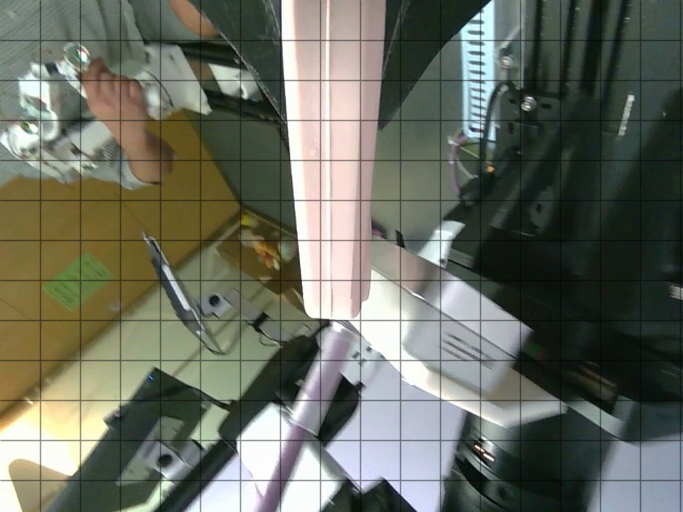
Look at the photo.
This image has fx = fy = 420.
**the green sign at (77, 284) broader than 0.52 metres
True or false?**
False.

